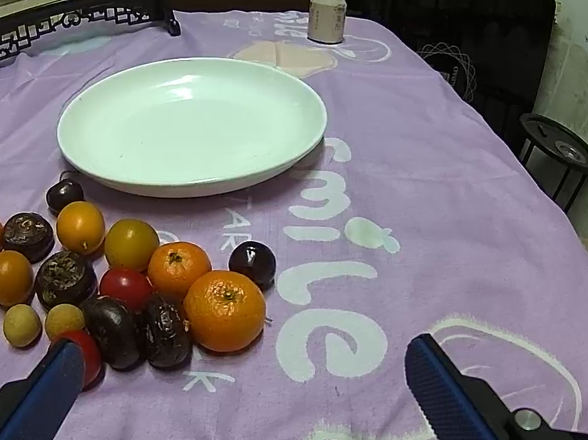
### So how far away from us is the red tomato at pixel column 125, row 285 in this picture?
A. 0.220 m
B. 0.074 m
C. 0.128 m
A

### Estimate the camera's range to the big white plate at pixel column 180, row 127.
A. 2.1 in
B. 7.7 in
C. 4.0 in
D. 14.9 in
D

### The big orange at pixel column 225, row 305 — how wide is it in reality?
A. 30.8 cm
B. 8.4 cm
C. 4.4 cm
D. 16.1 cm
C

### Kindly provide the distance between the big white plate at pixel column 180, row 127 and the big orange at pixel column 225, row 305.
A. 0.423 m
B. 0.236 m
B

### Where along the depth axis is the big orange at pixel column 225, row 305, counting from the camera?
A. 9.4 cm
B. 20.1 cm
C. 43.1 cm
B

